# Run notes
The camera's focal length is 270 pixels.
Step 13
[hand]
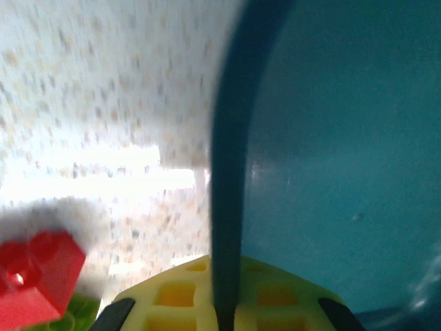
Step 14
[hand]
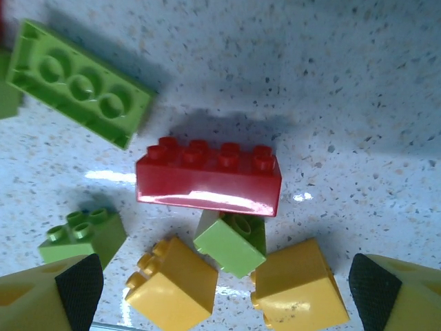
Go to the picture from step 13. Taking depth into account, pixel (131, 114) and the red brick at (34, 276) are 3 inches apart.
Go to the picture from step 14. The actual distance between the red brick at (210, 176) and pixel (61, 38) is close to 4 inches.
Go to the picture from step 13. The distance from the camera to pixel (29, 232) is 5 inches.
